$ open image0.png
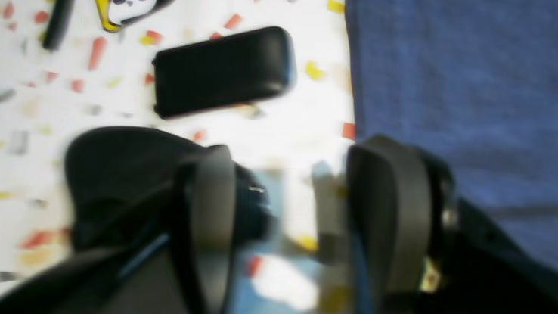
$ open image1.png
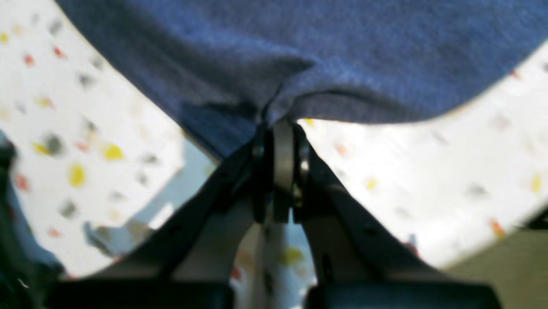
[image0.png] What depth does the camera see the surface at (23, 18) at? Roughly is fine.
Looks like 28 centimetres.
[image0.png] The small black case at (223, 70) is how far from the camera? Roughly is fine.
I'd say 22 centimetres.
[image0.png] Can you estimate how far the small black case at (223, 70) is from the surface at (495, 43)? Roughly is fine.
Around 13 centimetres.
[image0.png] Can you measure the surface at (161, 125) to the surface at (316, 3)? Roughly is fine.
roughly 10 centimetres
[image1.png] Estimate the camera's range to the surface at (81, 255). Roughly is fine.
The surface at (81, 255) sits about 12 centimetres away.
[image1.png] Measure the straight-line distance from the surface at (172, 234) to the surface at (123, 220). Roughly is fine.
Estimated: 8 centimetres.
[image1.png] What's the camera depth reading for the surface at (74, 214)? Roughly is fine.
Roughly 12 centimetres.
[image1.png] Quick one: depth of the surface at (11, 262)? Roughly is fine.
That's 13 centimetres.
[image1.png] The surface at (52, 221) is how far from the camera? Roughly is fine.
Roughly 12 centimetres.
